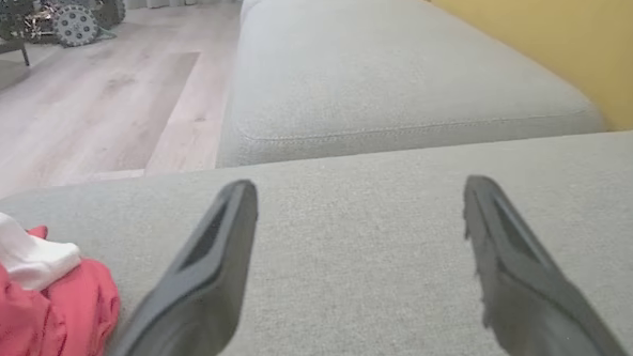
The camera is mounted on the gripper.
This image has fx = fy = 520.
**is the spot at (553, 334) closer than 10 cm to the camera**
Yes.

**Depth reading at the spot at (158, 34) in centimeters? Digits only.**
280.6

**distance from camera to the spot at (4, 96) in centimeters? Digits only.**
200.5

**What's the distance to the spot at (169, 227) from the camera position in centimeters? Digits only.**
43.8

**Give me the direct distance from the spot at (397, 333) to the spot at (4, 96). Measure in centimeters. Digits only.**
211.9

